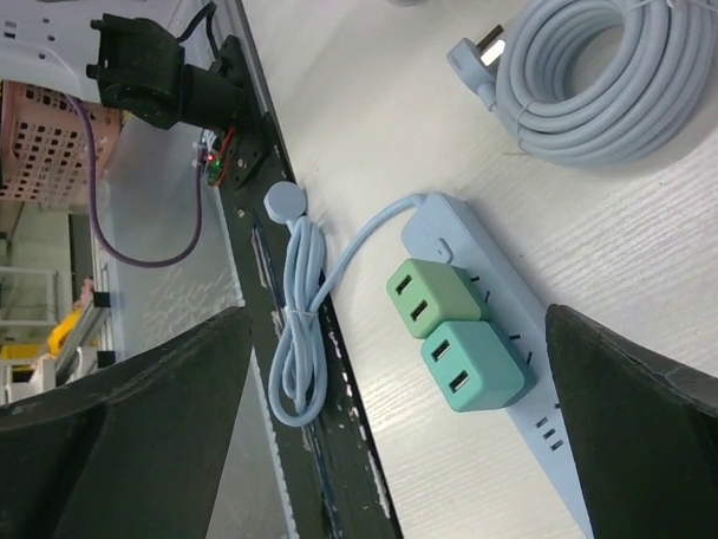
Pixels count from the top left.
If the fingertips moved straight toward the teal plug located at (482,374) and could travel 18 cm, would they fall short of it? no
Which direction, right or left, takes the gripper farther from the light-blue power strip? left
To put the light-blue power strip at the teal plug, which way in the frame must it move? Answer with up or down. down
